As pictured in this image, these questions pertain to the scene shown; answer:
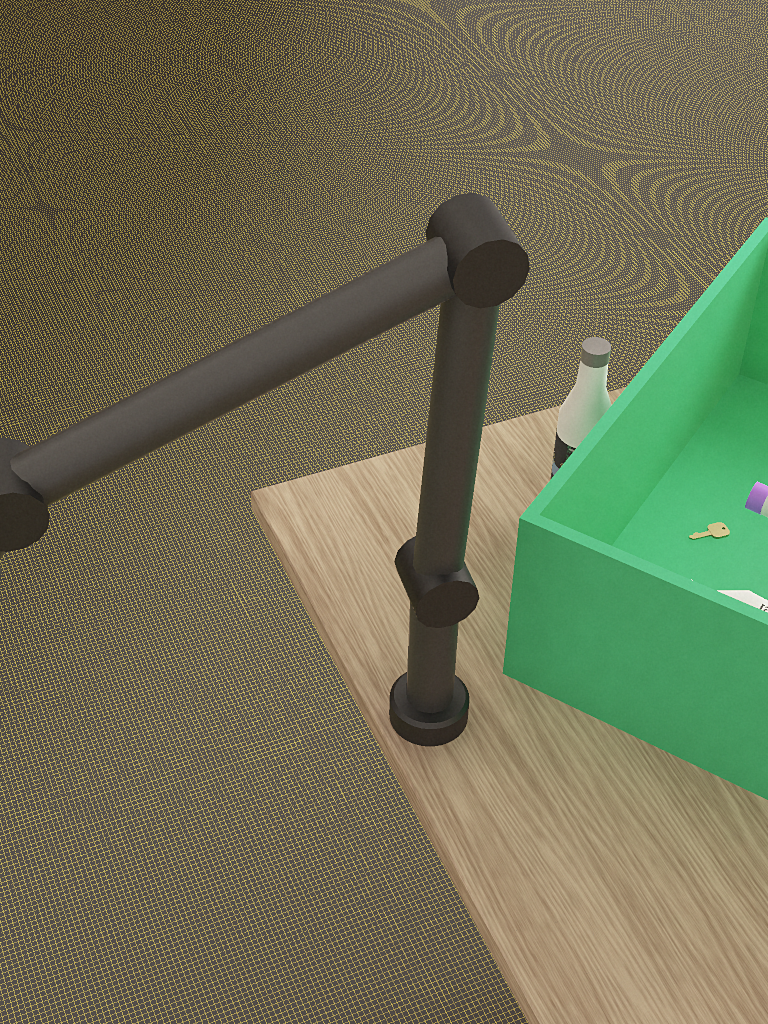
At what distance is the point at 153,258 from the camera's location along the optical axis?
3546 mm

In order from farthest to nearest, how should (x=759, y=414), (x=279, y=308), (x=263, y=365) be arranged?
1. (x=279, y=308)
2. (x=759, y=414)
3. (x=263, y=365)

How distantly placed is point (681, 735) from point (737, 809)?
0.279 ft

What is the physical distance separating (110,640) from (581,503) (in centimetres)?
139.1

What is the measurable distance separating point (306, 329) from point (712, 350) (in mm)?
753

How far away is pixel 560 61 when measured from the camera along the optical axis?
14.041 ft

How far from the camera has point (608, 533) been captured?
1.638 m

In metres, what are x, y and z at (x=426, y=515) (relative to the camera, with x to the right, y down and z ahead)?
(0.036, 0.003, 1.288)

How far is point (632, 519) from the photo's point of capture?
170.3 cm

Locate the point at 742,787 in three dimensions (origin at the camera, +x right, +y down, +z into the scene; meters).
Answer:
(0.341, 0.262, 1.442)

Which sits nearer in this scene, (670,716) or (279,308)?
(670,716)

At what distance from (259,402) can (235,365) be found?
2066 mm

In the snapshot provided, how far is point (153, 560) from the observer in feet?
9.297

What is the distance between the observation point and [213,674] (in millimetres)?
2636

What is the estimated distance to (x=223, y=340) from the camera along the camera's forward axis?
10.904 ft

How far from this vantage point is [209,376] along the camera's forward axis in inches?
43.99

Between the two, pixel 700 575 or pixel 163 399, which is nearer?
pixel 163 399
